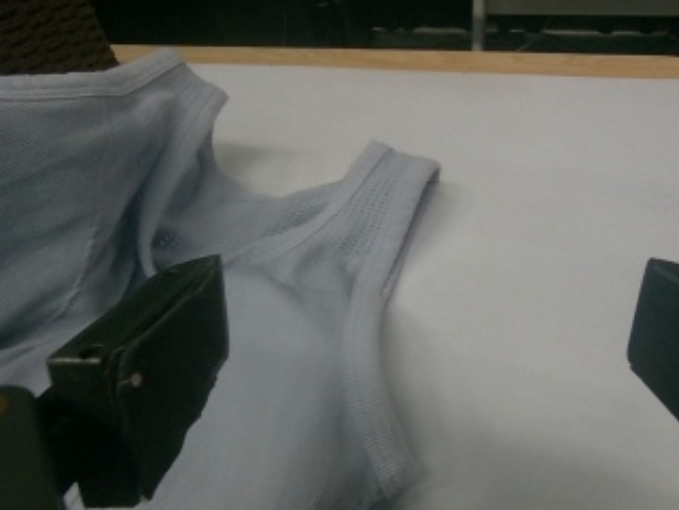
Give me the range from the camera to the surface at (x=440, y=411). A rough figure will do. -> 19 cm
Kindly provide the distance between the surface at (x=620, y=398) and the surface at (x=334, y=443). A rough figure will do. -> 12 cm
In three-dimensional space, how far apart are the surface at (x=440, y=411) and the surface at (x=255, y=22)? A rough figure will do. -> 163 cm
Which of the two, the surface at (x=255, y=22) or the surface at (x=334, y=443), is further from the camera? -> the surface at (x=255, y=22)
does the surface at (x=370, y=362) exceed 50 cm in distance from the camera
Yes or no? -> no
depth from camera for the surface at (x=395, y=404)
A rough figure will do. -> 19 cm
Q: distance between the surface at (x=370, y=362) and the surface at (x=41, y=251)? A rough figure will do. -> 17 cm
